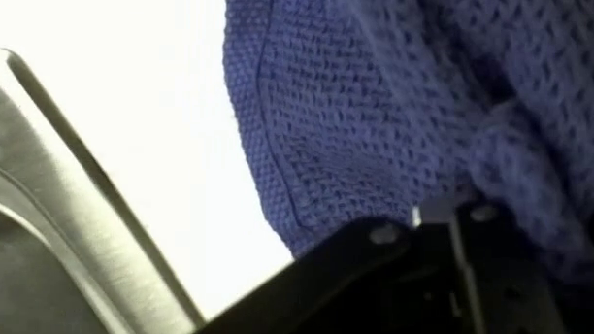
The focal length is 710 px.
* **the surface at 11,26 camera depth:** 29cm
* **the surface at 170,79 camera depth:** 27cm
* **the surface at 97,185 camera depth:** 30cm
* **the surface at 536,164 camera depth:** 12cm
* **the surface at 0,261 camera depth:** 51cm
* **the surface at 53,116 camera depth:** 30cm
